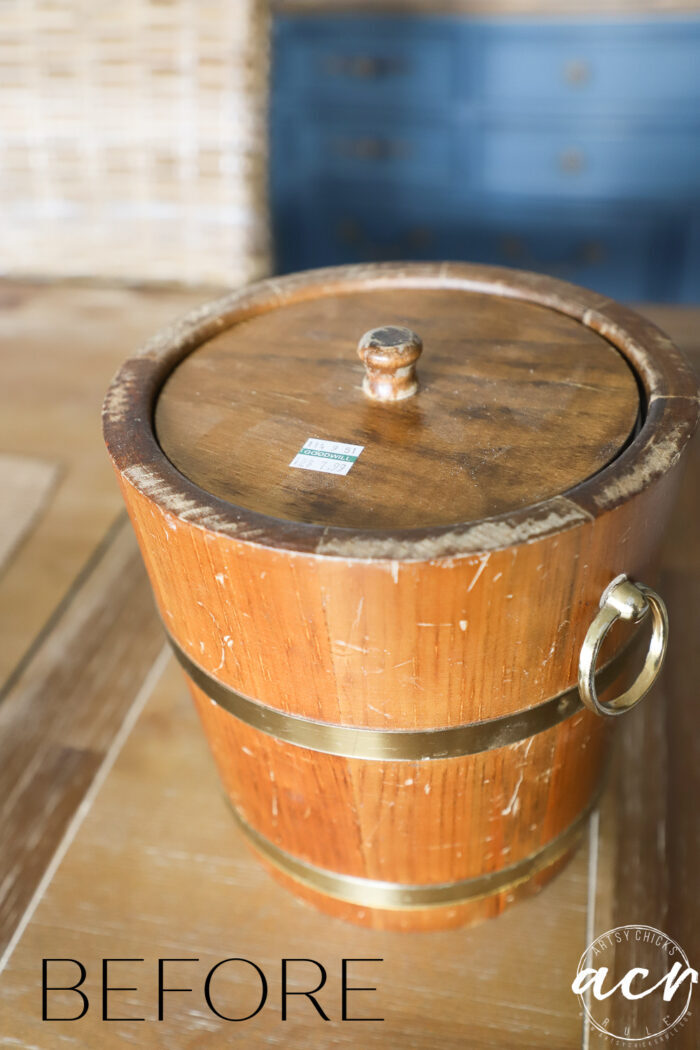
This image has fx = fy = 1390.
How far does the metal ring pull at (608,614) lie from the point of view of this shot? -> 0.521 m
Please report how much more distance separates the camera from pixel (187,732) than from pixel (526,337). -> 0.120 m
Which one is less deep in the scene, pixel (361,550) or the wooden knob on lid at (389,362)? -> pixel (361,550)
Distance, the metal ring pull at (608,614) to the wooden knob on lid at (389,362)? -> 0.135 m
